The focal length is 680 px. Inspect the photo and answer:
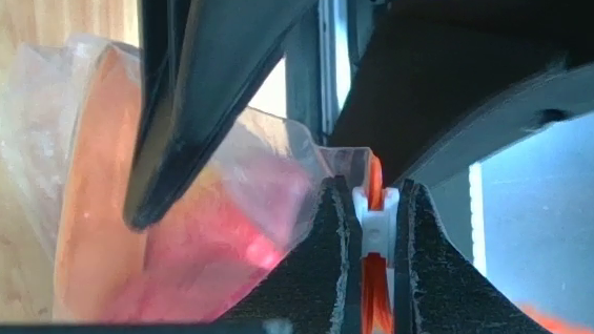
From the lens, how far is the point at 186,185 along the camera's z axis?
0.15 meters

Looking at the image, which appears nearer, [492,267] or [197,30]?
[197,30]

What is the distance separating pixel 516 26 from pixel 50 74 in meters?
0.28

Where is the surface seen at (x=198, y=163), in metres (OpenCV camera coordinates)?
(-0.020, -0.001, 0.145)

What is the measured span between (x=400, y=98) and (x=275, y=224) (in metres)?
0.05

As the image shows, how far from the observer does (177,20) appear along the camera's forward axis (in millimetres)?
147

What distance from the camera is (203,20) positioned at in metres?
0.12

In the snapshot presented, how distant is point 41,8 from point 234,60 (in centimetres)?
29.4

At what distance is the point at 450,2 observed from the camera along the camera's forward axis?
158mm

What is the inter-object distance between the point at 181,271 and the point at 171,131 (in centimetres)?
7.0

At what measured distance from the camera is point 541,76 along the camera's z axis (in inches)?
4.88

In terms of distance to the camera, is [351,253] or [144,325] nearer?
[144,325]

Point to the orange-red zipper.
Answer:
[375,282]

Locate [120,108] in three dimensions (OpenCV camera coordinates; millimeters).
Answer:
(-54, -19, 220)

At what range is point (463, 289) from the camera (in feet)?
0.28

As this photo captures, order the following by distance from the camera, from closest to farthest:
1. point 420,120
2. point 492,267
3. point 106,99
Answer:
1. point 420,120
2. point 106,99
3. point 492,267

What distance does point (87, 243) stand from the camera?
22.0 centimetres

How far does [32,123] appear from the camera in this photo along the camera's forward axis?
0.37 metres
